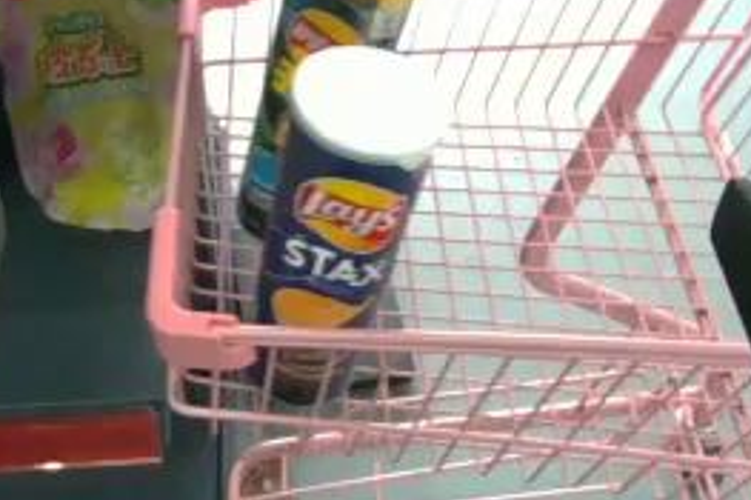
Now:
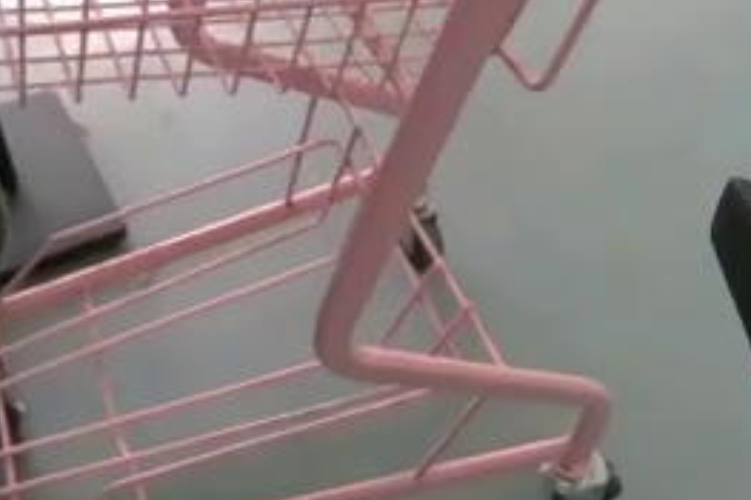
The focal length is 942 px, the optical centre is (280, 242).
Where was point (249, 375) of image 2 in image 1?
out of view
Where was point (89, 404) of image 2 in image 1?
out of view
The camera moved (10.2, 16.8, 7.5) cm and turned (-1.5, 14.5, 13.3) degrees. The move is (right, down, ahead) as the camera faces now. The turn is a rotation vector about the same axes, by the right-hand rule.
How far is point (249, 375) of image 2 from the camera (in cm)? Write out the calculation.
In image 1: out of view, so can't triangulate
Estimated depth ≈ 104.2 cm
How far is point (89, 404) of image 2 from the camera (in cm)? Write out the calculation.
In image 1: out of view, so can't triangulate
Estimated depth ≈ 100.7 cm
